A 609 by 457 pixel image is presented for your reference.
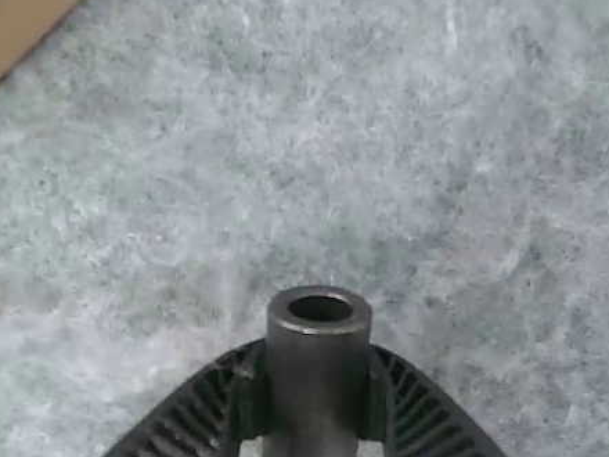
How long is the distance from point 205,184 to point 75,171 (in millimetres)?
29

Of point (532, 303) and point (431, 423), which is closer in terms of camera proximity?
point (431, 423)

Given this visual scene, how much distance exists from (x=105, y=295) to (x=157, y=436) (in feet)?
0.179

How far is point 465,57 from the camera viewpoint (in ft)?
0.487

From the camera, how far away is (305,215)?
0.479 ft

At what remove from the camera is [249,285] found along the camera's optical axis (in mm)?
145

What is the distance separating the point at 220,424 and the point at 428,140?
0.082 meters

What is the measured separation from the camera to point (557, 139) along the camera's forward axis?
0.147 meters

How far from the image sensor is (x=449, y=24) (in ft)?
0.488

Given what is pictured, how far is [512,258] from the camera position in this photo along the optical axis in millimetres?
145

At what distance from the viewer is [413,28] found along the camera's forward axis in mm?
149

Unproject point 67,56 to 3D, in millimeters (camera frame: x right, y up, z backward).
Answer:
(-53, 38, -148)

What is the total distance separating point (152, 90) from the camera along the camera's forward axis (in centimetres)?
14.7

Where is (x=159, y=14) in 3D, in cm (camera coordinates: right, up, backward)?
(-3.3, 4.8, -14.8)

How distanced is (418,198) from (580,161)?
4.1cm

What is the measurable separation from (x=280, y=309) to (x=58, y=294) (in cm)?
5.8

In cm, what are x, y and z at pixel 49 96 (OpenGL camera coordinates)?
(-5.7, 2.9, -14.7)

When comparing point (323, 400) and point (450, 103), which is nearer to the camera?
point (323, 400)

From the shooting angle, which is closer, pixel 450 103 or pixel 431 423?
pixel 431 423

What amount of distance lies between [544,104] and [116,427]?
4.91 inches

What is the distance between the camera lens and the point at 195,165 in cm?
14.7
